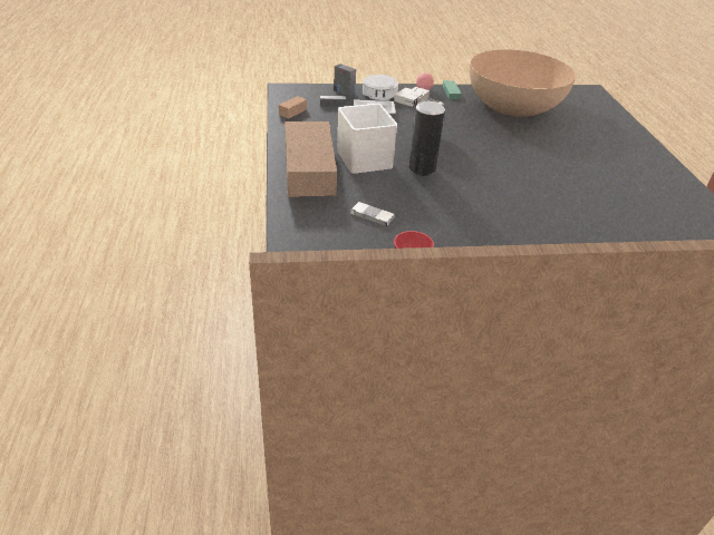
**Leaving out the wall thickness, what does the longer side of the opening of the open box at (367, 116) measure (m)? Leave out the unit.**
0.09

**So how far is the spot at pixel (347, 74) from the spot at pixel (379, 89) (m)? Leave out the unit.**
0.08

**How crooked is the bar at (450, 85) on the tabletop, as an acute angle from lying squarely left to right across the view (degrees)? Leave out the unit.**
85

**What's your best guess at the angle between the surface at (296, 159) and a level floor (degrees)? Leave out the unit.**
0

